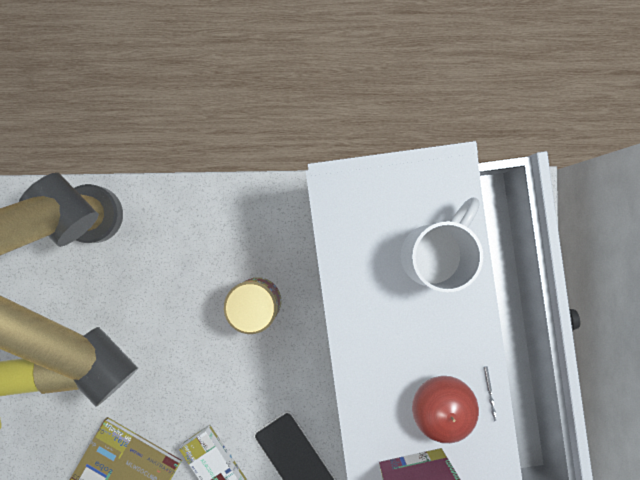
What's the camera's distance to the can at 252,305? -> 0.833 metres.
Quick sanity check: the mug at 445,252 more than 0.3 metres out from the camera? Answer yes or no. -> Yes.
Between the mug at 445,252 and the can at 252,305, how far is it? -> 0.293 metres.
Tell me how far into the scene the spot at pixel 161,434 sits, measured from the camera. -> 0.941 metres.
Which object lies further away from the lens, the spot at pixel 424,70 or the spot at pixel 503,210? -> The spot at pixel 424,70.
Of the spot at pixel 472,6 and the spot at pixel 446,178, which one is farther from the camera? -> The spot at pixel 472,6.
